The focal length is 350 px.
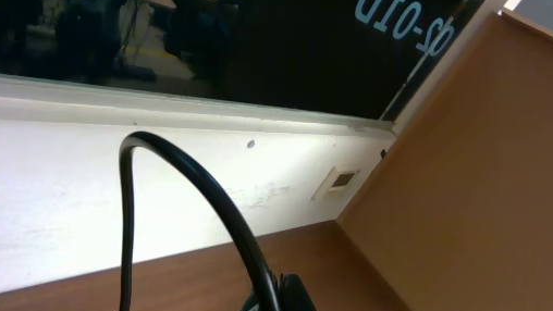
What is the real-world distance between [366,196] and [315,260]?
0.290 m

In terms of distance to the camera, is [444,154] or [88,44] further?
[444,154]

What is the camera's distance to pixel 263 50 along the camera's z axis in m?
0.651

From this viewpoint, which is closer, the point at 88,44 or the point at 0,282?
the point at 88,44

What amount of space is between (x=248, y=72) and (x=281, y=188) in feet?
1.138

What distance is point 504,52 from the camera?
876 mm

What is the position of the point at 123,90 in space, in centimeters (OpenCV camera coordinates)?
(-23.2, -9.8, 54.5)

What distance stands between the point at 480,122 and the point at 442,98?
5.02 inches

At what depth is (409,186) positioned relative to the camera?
1.060 m

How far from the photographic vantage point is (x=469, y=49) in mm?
942

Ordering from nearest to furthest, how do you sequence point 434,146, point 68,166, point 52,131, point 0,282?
point 52,131
point 68,166
point 0,282
point 434,146

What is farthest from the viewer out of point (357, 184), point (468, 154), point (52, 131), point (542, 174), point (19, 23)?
point (357, 184)

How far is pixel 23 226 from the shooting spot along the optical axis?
0.542 m

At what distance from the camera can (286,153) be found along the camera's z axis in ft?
2.675

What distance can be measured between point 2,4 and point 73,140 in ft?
0.577

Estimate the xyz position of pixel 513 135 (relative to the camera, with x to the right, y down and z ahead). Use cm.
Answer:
(58.9, -5.0, 85.7)

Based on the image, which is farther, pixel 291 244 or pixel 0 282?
pixel 291 244

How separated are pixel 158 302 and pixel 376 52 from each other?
72.9 centimetres

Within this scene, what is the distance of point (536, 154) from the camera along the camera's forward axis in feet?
2.689

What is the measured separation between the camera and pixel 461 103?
95.5 cm

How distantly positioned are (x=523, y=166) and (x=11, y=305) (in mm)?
1101

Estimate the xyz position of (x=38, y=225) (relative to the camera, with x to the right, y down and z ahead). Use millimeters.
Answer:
(-372, 110, 556)

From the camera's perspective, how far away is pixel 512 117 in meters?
0.860
